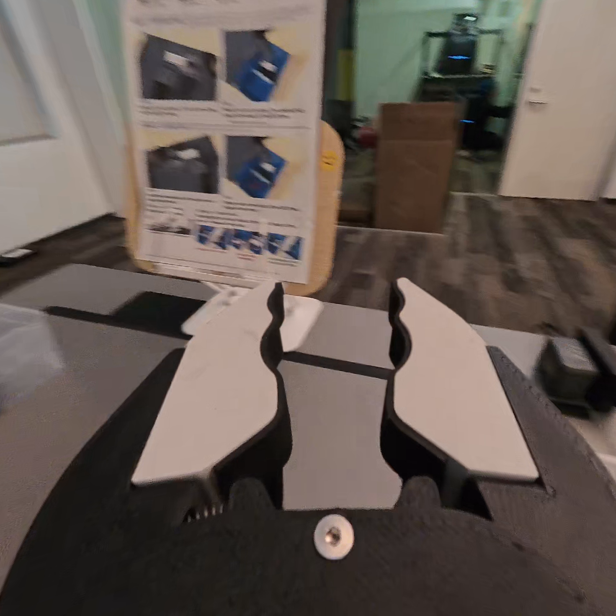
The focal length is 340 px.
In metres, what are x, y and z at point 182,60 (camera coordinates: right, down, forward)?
(-0.162, -0.328, 0.459)

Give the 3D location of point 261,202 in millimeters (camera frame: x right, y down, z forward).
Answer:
(-60, -147, 473)

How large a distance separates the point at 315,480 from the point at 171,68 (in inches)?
21.94

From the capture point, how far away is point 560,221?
2826mm

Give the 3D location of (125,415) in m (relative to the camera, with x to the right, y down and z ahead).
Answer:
(-0.039, 0.023, 0.079)

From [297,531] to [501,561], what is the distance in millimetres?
29

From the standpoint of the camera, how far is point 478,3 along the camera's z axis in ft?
14.755

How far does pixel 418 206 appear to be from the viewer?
2.649 metres

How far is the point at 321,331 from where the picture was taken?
2.000 feet

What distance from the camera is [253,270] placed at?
495 millimetres

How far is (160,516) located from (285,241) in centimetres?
43.3

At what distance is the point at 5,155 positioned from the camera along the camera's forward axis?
268.4 centimetres

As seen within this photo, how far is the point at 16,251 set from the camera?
2786mm

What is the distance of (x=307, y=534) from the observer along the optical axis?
2.02 inches

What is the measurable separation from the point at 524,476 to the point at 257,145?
47.8 cm

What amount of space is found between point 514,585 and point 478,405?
0.034m

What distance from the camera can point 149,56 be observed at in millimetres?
472
